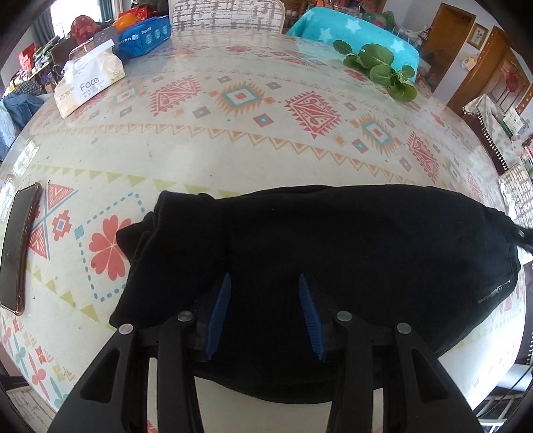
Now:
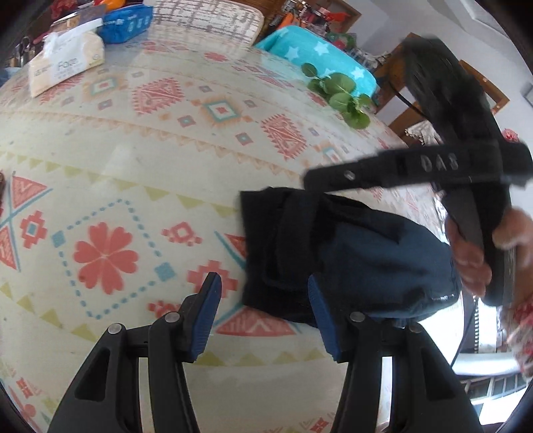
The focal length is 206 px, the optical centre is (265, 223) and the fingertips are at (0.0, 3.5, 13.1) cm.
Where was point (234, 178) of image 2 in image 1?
[247, 160]
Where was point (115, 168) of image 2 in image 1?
[129, 166]
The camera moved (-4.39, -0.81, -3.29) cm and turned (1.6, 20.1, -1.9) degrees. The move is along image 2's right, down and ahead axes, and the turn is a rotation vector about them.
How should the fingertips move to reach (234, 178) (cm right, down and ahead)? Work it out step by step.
Match in image 1: (247, 160)
Lens distortion: small
Corrected for the turn = (247, 160) rotated by (-1.6, -20.1, 1.9) degrees = (171, 159)
Parallax in x = 171 − 234 = -63 px
Pixels from centre = 171 − 265 = -94 px
Depth = (focal length × move right − pixels from centre × move ahead) ÷ parallax = (206 × (-4.39) − (-94) × (-3.29)) ÷ (-63) = (-904.34 − 309.26) ÷ (-63) = -1213.6 ÷ (-63) = 19.3 cm
Right of the camera ≈ -3.0 cm
Down from the camera ≈ -4.4 cm
From the fingertips = (right, down, depth) − fingertips = (-3.0, -4.4, 19.3) − (0.0, 3.5, 13.1) = (-3.0, -7.9, 6.2) cm
Is that point where the fingertips would close? no
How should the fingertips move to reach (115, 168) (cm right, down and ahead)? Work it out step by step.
Match in image 1: (129, 166)
Lens distortion: large, but it mostly cancels out here
Corrected for the turn = (129, 166) rotated by (-1.6, -20.1, 1.9) degrees = (-8, 143)
Parallax in x = -8 − 115 = -123 px
Pixels from centre = -8 − 265 = -273 px
Depth = (focal length × move right − pixels from centre × move ahead) ÷ parallax = (206 × (-4.39) − (-273) × (-3.29)) ÷ (-123) = (-904.34 − 898.17) ÷ (-123) = -1802.51 ÷ (-123) = 14.7 cm
Right of the camera ≈ -13.8 cm
Down from the camera ≈ -5.1 cm
From the fingertips = (right, down, depth) − fingertips = (-13.8, -5.1, 14.7) − (0.0, 3.5, 13.1) = (-13.8, -8.6, 1.6) cm
Is that point where the fingertips would close? no
